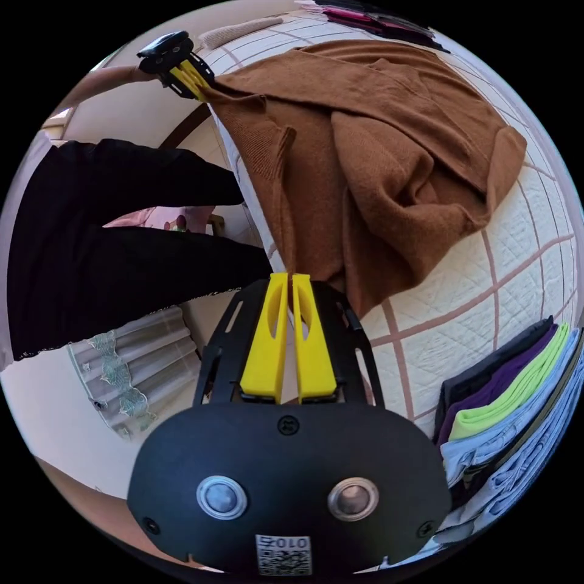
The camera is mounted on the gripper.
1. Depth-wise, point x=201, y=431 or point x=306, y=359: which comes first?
Point x=201, y=431
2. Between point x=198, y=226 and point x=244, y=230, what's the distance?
29cm
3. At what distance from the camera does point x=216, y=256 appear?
34cm
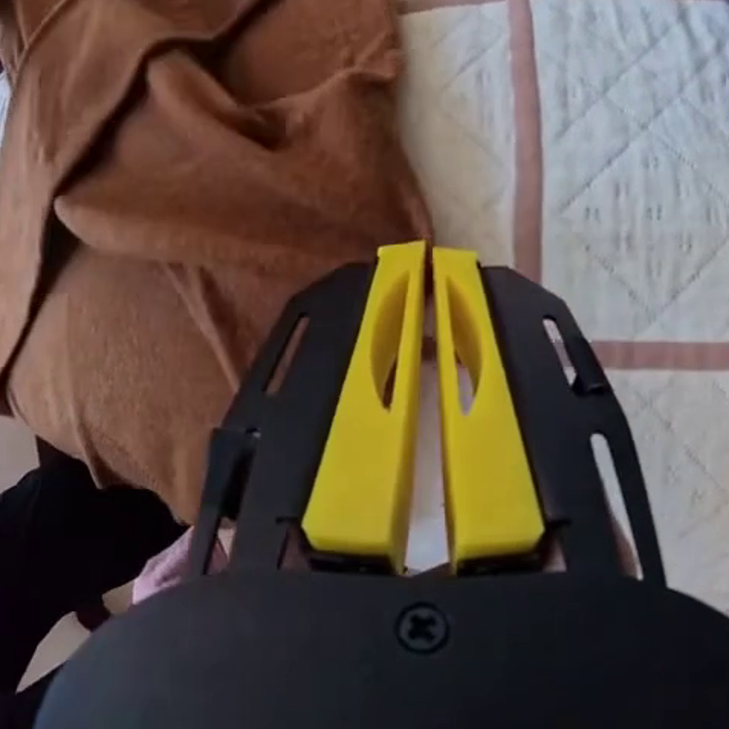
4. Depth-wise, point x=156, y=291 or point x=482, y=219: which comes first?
Point x=482, y=219
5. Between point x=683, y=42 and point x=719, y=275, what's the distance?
11cm
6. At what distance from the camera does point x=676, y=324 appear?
14cm
